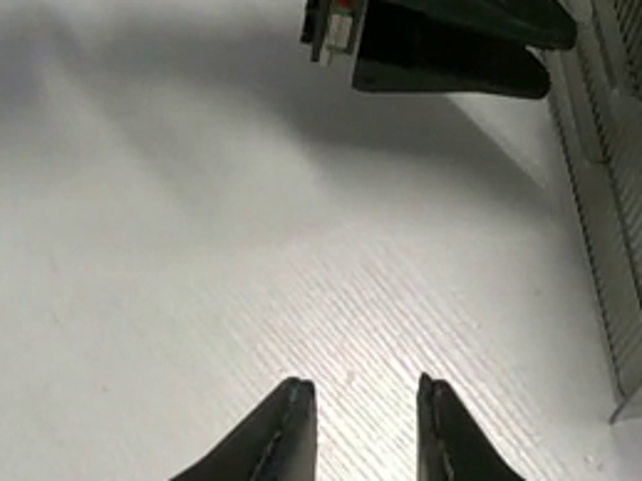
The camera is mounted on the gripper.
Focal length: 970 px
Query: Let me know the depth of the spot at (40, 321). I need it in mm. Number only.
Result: 419
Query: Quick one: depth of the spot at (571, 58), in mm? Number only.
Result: 408
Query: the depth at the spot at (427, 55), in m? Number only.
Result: 0.39
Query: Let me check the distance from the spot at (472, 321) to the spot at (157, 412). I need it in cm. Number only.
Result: 14
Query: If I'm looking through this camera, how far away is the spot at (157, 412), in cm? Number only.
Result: 40
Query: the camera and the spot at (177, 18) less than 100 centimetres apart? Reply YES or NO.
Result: YES
